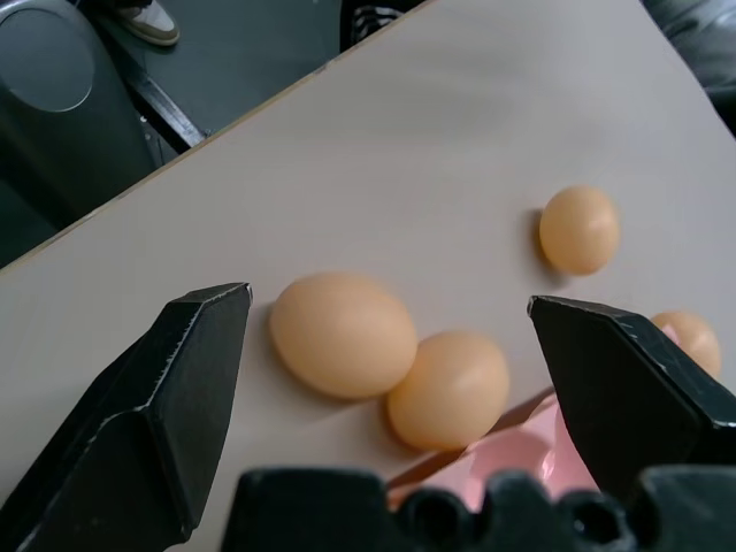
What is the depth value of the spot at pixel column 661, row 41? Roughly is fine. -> 510 mm.
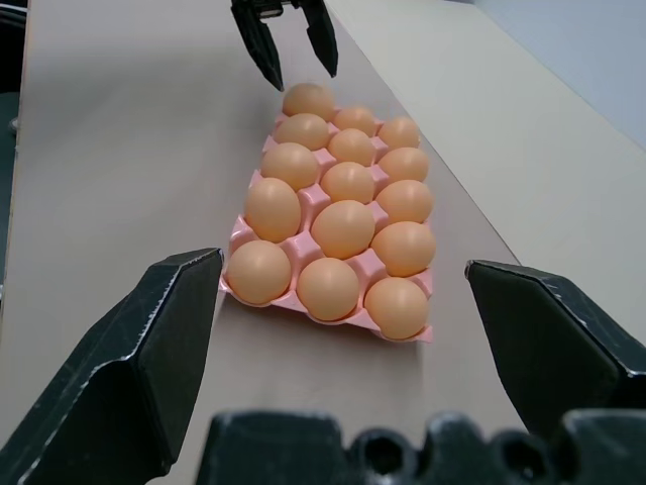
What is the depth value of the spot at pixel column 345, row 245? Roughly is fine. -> 264 mm.
